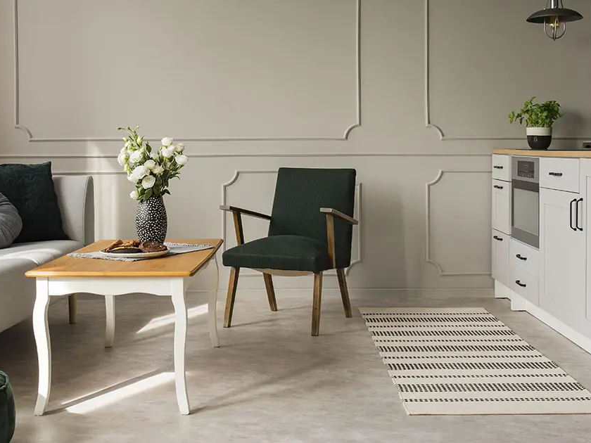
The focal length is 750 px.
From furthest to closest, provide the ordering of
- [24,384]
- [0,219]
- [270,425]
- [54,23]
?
[54,23] > [0,219] > [24,384] > [270,425]

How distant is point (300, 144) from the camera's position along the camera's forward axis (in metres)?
4.92

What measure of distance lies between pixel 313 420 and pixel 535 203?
6.59 ft

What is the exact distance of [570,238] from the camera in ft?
11.4

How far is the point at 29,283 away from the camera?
3.45 metres

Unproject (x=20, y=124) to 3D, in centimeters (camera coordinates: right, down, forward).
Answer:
(-179, -63, 489)

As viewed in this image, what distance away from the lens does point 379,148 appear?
4.92 meters

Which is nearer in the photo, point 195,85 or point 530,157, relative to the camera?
point 530,157

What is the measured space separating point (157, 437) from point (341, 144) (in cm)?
284

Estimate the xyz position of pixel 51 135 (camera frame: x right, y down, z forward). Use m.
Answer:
(-1.59, -0.56, 4.90)

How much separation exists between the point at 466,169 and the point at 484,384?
7.26 feet

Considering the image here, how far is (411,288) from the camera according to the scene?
196 inches

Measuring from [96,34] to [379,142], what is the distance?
1.97m

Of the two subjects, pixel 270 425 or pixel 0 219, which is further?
pixel 0 219

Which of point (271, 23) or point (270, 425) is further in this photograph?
point (271, 23)

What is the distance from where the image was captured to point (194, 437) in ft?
8.05

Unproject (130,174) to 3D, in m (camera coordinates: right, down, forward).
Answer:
(-0.70, -0.20, 3.17)

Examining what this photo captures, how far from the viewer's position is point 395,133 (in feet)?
16.1

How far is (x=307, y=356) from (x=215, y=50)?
2.30 metres

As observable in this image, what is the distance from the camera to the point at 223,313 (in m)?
4.45

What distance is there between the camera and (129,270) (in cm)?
268

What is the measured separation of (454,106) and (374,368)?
2260 millimetres

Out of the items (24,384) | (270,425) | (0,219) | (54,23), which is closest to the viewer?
(270,425)
